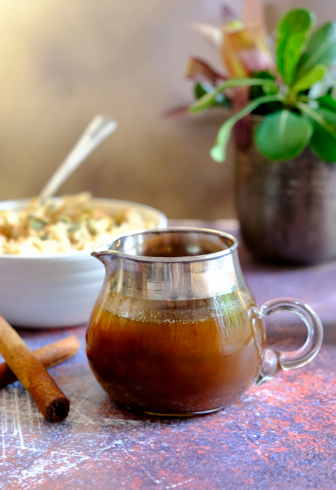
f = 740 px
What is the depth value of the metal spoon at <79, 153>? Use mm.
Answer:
592 mm
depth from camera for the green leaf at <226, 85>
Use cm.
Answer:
55.0 cm
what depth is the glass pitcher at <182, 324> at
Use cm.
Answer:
36.0 cm
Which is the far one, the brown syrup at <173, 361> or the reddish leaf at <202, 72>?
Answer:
the reddish leaf
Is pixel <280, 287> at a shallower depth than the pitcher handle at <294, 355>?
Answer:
no
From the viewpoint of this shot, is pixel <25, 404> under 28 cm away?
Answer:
no
